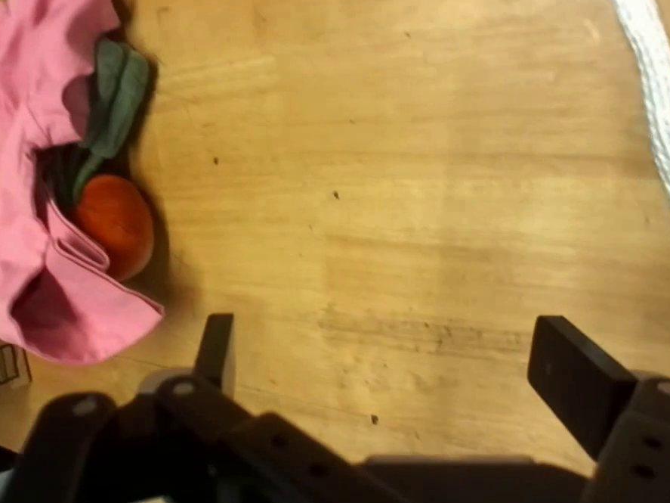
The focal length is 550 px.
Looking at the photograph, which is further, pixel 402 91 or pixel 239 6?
pixel 239 6

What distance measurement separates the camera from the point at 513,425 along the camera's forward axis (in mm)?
318

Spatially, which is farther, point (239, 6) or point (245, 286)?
point (245, 286)

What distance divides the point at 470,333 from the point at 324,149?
13.6 centimetres

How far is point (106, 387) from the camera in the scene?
1.609ft

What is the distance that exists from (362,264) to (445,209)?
0.061 metres

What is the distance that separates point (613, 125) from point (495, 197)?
61 mm

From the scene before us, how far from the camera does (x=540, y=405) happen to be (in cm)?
30.9

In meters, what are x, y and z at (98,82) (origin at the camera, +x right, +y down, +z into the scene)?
(-0.160, -0.114, 0.363)

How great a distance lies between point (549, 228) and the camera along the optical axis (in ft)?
0.943

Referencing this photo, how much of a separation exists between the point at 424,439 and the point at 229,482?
0.275 meters

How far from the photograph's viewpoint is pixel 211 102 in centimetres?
36.5

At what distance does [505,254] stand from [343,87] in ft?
0.423

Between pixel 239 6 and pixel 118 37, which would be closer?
pixel 239 6

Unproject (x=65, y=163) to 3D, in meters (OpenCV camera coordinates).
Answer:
(-0.191, -0.063, 0.376)

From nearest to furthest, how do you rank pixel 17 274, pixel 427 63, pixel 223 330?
1. pixel 223 330
2. pixel 427 63
3. pixel 17 274

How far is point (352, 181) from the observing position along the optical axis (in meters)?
0.331

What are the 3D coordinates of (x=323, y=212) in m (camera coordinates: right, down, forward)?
(-0.008, -0.024, 0.345)

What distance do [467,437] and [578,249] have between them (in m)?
0.127

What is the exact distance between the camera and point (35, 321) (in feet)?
1.183

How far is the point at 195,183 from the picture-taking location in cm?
38.8

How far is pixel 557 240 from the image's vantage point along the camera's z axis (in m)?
0.288

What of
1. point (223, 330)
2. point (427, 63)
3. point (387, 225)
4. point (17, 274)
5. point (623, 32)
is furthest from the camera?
point (17, 274)
